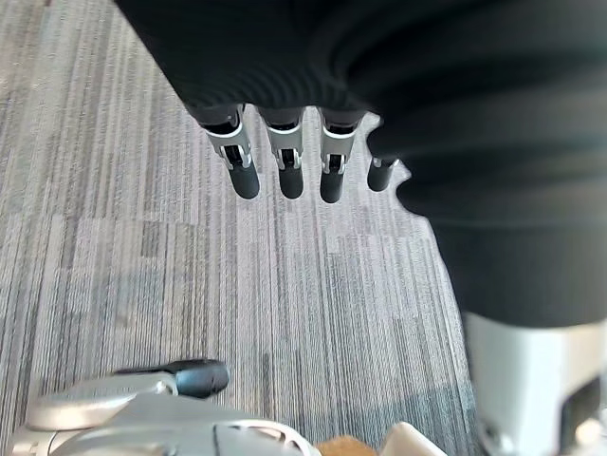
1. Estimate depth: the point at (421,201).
about 0.068 m
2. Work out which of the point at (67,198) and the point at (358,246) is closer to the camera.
the point at (67,198)
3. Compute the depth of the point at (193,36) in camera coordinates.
about 0.066 m
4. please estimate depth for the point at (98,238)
about 0.525 m
